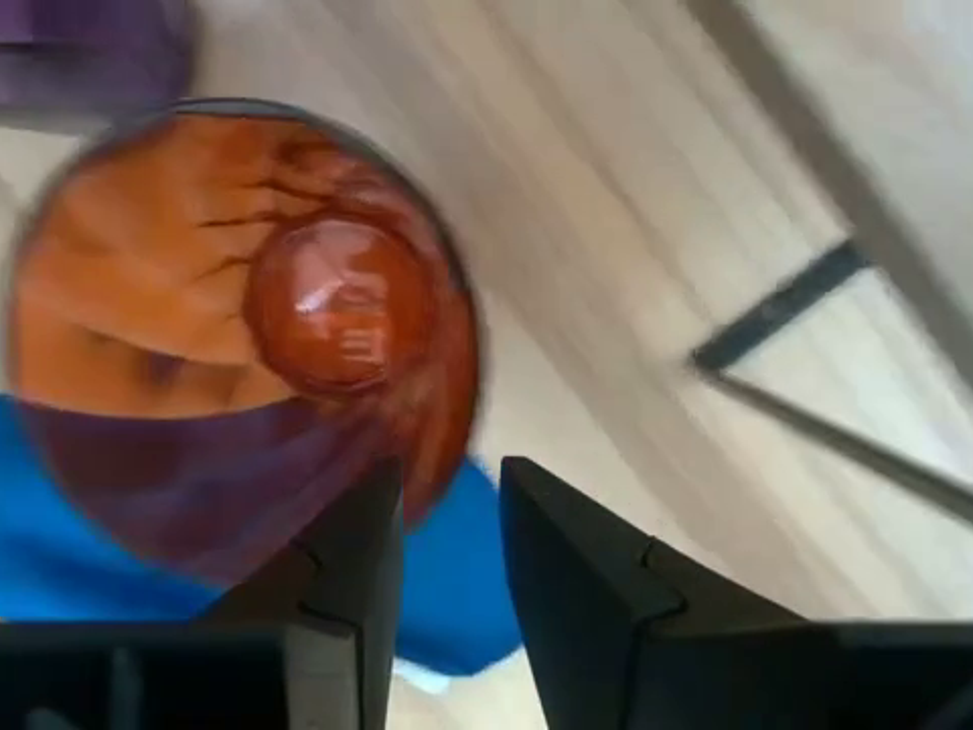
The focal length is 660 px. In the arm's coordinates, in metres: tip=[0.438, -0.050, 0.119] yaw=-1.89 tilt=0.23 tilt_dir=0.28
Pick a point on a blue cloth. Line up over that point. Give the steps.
Blue cloth: pixel (23, 558)
Going straight down, the gripper lands at: (473, 362)
Gap right in the picture ~ -0.144 m
Gap up in the picture ~ -0.062 m
Picture right, in the arm's axes = (cos(yaw), sin(yaw)) = (cos(-1.89), sin(-1.89)) = (-0.314, -0.949)
Picture up, in the arm's axes = (-sin(yaw), cos(yaw)) = (0.949, -0.314)
Move = gap right * picture right + gap up * picture up = -0.144 * (-0.314, -0.949) + (-0.062) * (0.949, -0.314) = (-0.014, 0.156) m
Target = tip + move = (0.438, -0.050) + (-0.014, 0.156) = (0.424, 0.106) m
Length of the move = sqrt((-0.014)**2 + 0.156**2) = 0.157 m
Lined up before the move (within 0.02 m)? 0.157 >= 0.02, so no
